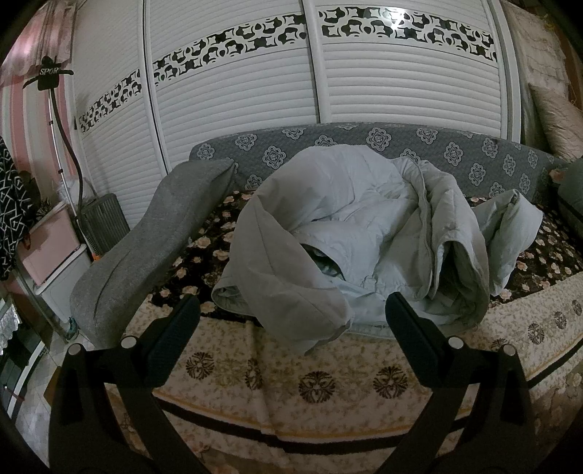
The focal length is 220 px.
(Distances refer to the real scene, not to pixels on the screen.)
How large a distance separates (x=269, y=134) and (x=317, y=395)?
0.859m

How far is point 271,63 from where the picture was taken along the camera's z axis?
84.4 cm

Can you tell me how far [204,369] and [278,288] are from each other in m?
0.199

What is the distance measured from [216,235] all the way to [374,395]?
1.728 feet

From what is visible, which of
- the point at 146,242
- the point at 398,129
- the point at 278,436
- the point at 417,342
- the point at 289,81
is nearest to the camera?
the point at 417,342

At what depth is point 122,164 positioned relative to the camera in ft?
4.540

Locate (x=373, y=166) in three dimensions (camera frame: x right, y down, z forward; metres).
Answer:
(0.249, -0.230, 0.645)

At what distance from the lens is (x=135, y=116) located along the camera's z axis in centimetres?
115.7

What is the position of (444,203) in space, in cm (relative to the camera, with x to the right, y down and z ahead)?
(26.8, -6.6, 33.1)

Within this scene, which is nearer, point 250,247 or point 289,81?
point 250,247

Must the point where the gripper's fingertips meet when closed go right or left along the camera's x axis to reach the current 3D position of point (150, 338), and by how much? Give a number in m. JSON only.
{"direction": "left", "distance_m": 0.055}

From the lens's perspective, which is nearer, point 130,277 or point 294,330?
point 294,330

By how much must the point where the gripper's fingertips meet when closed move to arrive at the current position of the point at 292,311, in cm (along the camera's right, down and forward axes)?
(0.0, 4.7, 12.4)

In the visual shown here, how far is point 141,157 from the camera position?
1.336 m

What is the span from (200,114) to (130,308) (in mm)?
1024

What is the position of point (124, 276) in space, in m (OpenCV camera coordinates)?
(-0.380, 0.082, 0.408)

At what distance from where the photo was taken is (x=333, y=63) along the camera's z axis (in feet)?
2.644

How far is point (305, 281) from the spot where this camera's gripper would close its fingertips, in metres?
0.140

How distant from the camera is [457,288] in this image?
31.5 centimetres

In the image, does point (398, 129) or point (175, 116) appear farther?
point (175, 116)

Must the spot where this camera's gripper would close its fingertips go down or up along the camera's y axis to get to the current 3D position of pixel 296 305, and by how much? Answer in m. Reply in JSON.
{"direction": "down", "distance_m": 0.038}

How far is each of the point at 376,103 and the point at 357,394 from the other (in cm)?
110.8

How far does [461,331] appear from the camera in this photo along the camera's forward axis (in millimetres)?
282

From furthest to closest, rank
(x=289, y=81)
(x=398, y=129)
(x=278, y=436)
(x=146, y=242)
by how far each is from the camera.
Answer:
(x=289, y=81)
(x=398, y=129)
(x=146, y=242)
(x=278, y=436)

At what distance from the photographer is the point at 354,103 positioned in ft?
2.945

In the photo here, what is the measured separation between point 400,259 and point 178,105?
1.277m

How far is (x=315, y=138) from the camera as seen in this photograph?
32.06 inches
